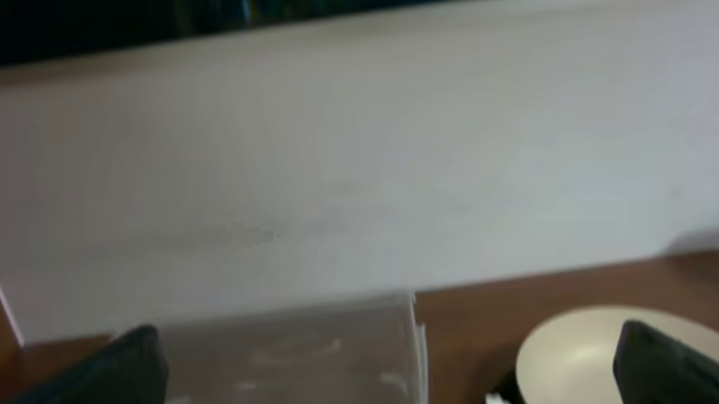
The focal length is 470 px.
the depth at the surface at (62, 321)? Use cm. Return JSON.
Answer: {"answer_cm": 71.0}
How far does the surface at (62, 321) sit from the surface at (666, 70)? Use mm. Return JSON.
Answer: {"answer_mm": 909}
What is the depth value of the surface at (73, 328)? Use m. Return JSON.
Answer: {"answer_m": 0.714}
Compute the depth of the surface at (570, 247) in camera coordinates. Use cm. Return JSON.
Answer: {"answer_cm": 65.2}
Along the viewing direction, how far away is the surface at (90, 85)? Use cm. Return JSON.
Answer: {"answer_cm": 59.7}
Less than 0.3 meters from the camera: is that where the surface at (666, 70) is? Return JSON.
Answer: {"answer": false}
